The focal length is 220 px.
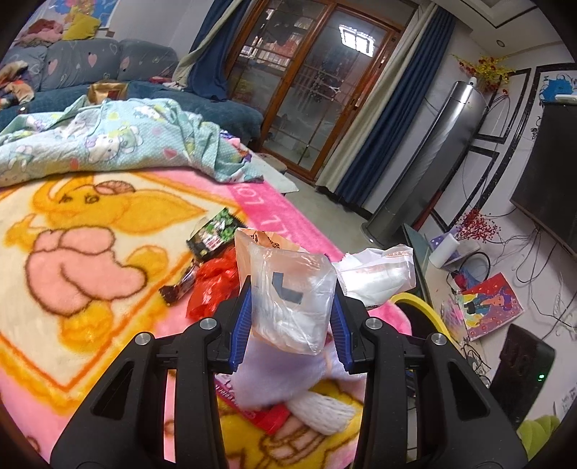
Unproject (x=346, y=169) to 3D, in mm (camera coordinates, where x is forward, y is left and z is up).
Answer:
(2071, -569, 594)

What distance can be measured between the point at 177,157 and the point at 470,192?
1906mm

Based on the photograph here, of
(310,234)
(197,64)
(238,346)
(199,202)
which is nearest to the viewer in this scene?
(238,346)

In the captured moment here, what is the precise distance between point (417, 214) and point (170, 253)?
2.11 metres

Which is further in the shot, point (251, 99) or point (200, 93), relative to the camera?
point (251, 99)

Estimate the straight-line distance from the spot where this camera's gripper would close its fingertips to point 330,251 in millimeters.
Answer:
325

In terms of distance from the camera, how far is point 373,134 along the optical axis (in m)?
1.84

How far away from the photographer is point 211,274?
21.7cm

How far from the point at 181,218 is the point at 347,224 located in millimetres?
1876

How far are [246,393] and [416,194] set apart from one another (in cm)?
202.3

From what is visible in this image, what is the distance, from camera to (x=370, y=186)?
2135mm

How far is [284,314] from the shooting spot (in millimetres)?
91

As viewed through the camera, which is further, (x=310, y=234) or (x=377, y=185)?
(x=377, y=185)

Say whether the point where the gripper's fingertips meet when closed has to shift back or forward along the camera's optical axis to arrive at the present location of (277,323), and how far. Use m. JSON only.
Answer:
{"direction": "back", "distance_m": 0.040}

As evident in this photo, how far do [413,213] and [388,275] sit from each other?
2.02 meters

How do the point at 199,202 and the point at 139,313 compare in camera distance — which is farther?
the point at 199,202

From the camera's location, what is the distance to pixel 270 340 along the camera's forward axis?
9.2 centimetres

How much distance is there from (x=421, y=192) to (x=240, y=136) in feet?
5.79

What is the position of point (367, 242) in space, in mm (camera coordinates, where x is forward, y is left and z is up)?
(1961, -729, -116)

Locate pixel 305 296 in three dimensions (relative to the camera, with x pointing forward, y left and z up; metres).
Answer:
(0.092, -0.007, -0.028)

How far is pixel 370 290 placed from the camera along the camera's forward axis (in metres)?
0.15

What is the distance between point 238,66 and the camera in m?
2.18

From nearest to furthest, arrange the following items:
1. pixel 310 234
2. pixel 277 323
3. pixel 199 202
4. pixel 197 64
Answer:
pixel 277 323, pixel 199 202, pixel 310 234, pixel 197 64

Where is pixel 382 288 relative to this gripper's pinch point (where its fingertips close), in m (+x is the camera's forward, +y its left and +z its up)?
(0.021, -0.071, -0.009)

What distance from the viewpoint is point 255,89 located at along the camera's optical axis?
2.28 m

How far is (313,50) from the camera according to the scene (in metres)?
1.91

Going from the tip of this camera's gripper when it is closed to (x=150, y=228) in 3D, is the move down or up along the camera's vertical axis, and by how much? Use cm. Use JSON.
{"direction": "up", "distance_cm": 3.7}
